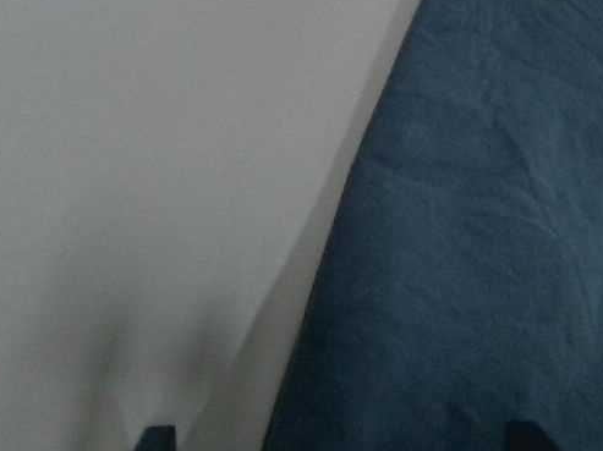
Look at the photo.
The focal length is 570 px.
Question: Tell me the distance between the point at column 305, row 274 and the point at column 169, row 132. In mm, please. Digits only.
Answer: 59

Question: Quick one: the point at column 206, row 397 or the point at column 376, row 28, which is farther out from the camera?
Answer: point at column 376, row 28

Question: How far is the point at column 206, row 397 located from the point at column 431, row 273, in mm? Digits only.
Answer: 84

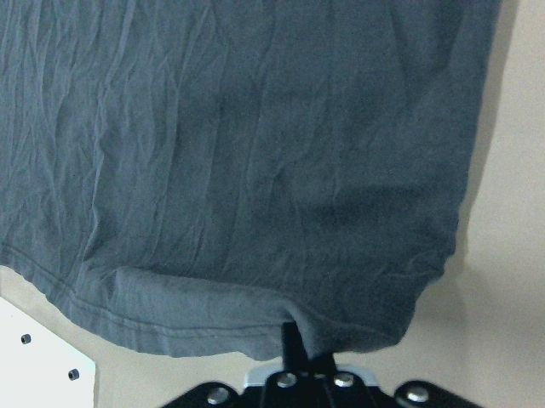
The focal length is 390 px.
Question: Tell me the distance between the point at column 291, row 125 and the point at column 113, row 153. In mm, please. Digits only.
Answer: 168

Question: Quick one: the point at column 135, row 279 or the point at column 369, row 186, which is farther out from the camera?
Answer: point at column 135, row 279

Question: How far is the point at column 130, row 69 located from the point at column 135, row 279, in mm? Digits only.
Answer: 164

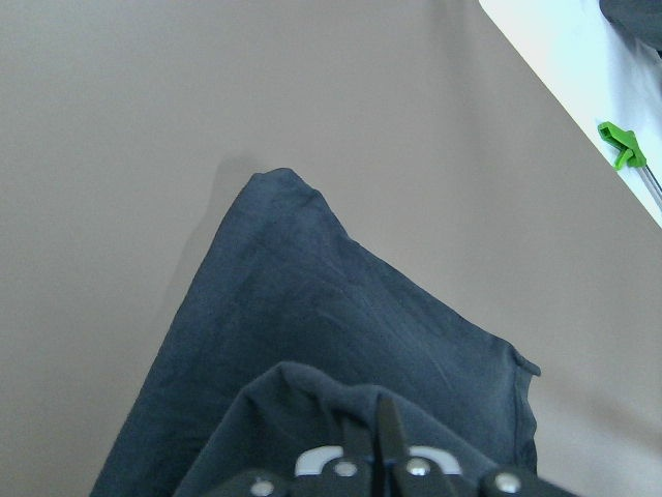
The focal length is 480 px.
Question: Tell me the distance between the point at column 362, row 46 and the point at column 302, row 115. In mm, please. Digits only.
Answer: 121

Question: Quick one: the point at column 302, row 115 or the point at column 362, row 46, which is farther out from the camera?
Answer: point at column 362, row 46

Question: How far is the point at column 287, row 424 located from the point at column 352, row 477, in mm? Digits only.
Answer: 64

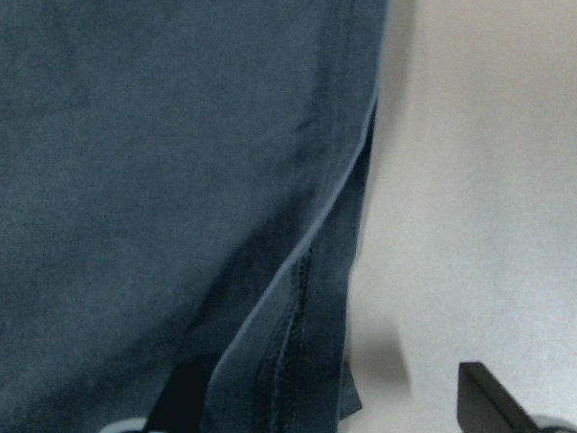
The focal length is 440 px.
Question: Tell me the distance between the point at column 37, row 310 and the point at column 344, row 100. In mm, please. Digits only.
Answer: 129

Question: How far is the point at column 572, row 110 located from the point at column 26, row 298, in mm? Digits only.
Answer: 215

